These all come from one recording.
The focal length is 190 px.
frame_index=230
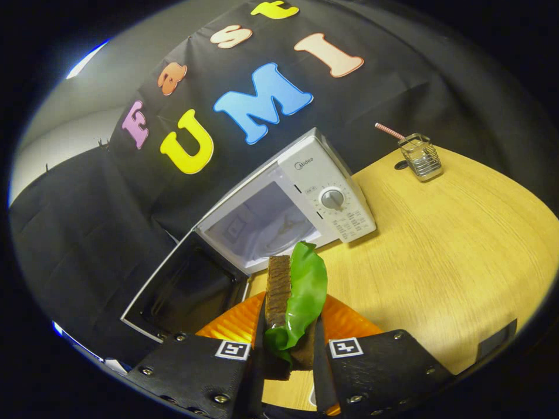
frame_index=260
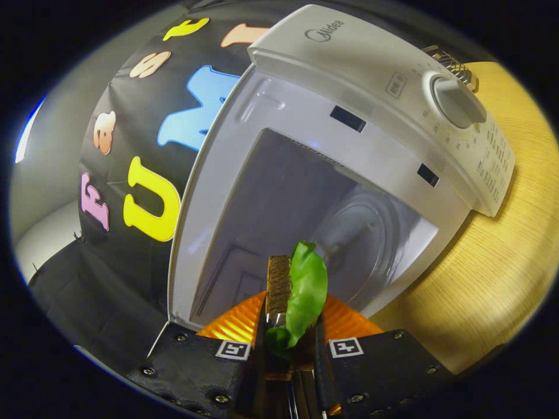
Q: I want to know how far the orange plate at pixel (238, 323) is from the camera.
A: Roughly 3.4 inches from the viewpoint.
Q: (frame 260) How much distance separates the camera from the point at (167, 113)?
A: It's roughly 19.9 inches from the lens.
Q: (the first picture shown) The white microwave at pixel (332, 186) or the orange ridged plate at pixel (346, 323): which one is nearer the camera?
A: I'd say the orange ridged plate.
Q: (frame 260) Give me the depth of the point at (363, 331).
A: It's 2.8 inches away.
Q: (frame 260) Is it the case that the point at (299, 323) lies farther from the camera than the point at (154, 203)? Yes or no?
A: No.
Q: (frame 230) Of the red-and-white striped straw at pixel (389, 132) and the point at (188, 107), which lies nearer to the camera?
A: The red-and-white striped straw at pixel (389, 132) is closer to the camera.
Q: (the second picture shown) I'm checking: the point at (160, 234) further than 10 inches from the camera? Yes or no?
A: Yes.
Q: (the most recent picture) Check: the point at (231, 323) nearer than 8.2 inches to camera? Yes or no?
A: Yes.
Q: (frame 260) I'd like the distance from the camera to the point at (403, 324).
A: 5.5 inches or so.
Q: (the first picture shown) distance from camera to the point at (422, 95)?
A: Close to 16.3 inches.
